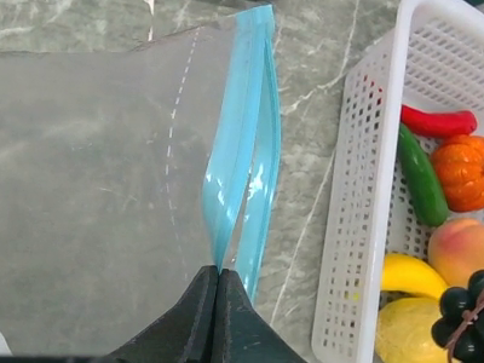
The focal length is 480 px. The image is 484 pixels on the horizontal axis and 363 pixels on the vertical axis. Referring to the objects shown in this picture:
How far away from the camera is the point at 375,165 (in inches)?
13.84

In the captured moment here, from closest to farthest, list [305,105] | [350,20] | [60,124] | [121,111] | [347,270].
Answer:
[60,124], [121,111], [347,270], [305,105], [350,20]

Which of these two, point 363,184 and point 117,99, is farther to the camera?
point 363,184

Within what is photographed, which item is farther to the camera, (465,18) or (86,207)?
(465,18)

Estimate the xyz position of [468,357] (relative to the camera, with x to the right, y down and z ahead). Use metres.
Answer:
(0.119, 0.092, 0.240)

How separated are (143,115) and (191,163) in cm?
5.2

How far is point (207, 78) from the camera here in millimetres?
390

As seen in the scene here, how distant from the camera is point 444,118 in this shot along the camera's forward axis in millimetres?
496

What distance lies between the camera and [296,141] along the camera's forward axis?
1.433 ft

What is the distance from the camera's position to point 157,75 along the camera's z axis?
0.374 metres

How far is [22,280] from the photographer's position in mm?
308

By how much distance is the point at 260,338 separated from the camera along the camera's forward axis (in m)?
0.088

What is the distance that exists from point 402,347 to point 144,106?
0.303m

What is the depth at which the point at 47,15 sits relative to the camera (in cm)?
33.7

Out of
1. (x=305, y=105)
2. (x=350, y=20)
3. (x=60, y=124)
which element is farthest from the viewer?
(x=350, y=20)

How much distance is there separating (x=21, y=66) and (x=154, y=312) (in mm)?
197

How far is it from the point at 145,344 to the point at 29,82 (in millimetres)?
289

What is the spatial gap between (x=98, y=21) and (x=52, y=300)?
7.99 inches

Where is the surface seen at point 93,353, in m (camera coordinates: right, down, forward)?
(-0.105, 0.121, 0.326)

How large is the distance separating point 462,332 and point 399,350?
0.608ft

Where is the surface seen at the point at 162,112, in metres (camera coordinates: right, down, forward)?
(-0.061, -0.052, 0.372)

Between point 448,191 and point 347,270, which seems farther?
point 448,191

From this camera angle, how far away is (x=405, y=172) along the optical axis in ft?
1.589
